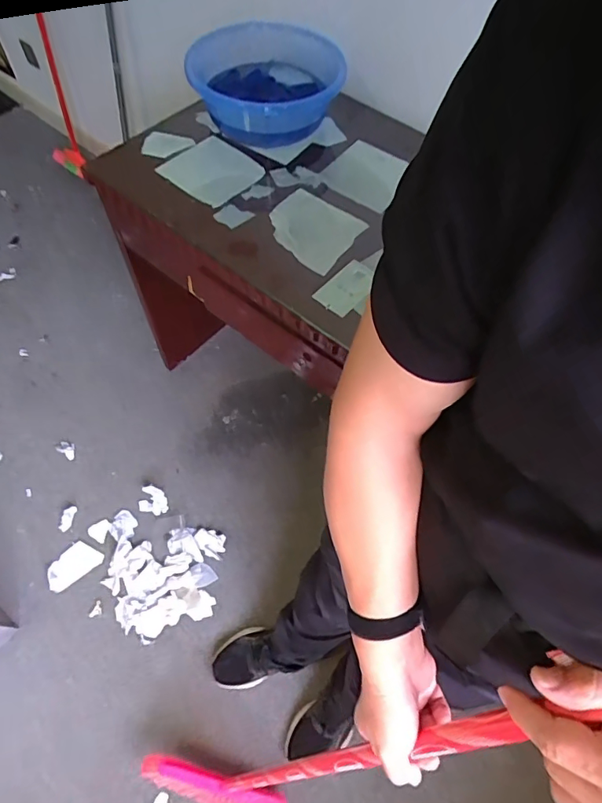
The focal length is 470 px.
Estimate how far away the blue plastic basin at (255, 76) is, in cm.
105.7
